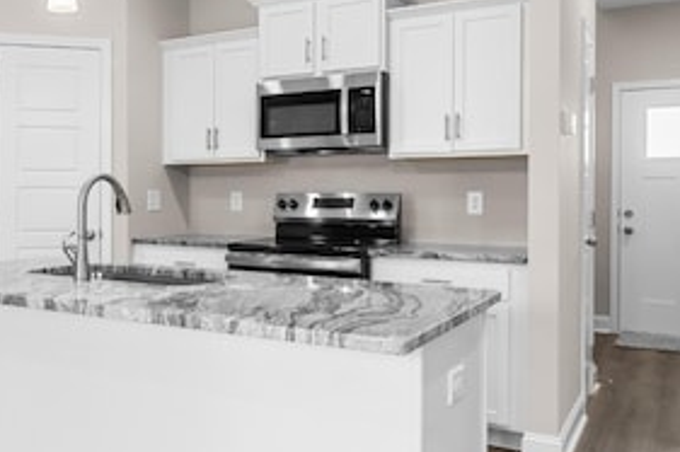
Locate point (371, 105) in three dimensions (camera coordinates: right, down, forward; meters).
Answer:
(0.15, -0.65, 4.25)

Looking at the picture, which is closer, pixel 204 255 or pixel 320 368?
pixel 320 368

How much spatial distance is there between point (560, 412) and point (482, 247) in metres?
0.96

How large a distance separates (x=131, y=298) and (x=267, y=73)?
8.61 ft

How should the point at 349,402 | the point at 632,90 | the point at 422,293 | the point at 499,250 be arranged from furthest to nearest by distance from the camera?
1. the point at 632,90
2. the point at 499,250
3. the point at 422,293
4. the point at 349,402

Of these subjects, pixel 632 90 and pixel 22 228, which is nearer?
pixel 22 228

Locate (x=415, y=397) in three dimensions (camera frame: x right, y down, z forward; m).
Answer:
(0.16, 0.39, 1.86)

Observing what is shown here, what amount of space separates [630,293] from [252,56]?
3.98 metres

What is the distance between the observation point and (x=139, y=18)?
15.5 ft

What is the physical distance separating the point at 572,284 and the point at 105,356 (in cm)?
256

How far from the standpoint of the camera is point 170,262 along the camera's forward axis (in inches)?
180

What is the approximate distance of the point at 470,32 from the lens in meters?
4.07

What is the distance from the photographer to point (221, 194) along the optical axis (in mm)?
5170

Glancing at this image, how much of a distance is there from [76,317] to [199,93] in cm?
279

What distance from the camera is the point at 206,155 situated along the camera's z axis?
481 cm

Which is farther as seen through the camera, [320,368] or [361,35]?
[361,35]

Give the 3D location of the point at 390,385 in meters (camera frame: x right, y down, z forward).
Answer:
(0.10, 0.37, 1.89)

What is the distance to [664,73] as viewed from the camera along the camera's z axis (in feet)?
22.3

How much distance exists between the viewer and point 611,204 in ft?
22.9

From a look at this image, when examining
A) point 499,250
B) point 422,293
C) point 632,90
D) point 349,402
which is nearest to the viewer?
point 349,402

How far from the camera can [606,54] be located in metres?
6.96

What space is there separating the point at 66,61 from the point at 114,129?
1.64 feet

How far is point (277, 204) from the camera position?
484 cm
